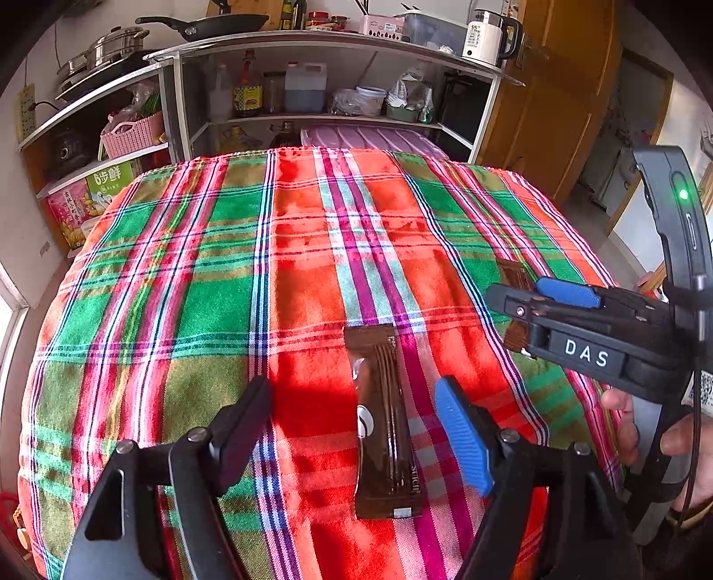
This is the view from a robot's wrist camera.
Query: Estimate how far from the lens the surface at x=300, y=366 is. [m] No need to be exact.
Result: 0.13
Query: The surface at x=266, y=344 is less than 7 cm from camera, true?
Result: no
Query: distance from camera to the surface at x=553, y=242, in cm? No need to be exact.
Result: 24
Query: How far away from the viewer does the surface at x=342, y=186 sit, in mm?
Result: 230
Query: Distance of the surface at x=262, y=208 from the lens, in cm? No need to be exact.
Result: 20
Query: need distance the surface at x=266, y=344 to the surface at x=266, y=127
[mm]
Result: 1122
